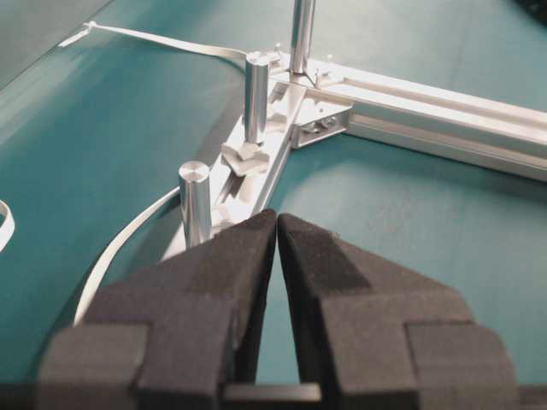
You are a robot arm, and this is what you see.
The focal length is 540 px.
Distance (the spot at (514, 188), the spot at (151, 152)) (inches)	8.8
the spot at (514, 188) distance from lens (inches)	13.1
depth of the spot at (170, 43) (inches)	16.5
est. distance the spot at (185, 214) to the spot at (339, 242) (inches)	4.3
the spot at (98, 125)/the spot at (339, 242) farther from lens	spot at (98, 125)
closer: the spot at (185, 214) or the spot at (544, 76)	spot at (185, 214)
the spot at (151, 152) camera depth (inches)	13.2
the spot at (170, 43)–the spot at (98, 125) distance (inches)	4.2
